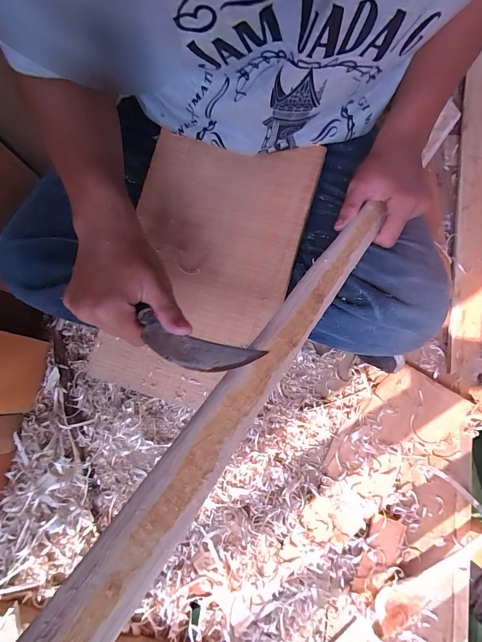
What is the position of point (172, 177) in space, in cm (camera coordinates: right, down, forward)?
(-8.3, -17.5, 38.9)

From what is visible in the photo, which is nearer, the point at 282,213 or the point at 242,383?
the point at 242,383

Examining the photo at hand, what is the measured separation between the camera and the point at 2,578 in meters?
0.466

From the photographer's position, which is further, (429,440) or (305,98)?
(429,440)

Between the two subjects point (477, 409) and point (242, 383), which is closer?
point (242, 383)

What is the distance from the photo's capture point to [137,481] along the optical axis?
1.650ft

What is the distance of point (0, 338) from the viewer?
0.454 m

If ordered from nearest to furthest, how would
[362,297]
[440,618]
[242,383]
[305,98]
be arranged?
1. [242,383]
2. [305,98]
3. [362,297]
4. [440,618]

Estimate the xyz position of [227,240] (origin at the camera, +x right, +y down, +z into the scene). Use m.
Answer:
(-0.016, -0.092, 0.367)

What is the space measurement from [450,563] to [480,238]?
0.492 metres

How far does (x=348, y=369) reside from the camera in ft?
1.723

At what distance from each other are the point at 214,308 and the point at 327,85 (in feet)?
0.748

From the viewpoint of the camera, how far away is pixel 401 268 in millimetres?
329

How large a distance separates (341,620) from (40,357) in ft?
1.975

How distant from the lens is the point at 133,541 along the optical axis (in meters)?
0.156

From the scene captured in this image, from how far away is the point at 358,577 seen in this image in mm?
453

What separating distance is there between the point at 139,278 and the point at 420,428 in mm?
470

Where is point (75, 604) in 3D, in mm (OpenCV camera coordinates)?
(-72, 123, 138)

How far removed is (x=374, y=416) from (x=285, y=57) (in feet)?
1.529

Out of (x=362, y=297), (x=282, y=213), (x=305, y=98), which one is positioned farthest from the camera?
(x=282, y=213)

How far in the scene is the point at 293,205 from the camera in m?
0.361

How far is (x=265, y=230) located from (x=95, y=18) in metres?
0.259

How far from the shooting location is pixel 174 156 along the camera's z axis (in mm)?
391
